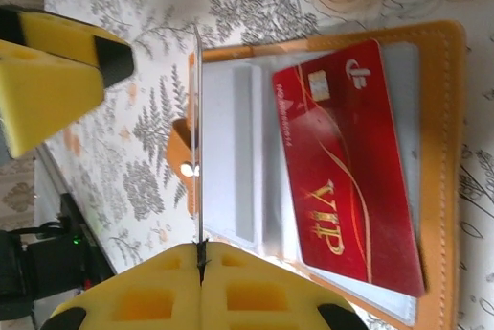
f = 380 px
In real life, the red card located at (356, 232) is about 84 mm long.
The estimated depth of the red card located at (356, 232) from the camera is 137 mm.
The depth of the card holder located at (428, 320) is 121 mm.
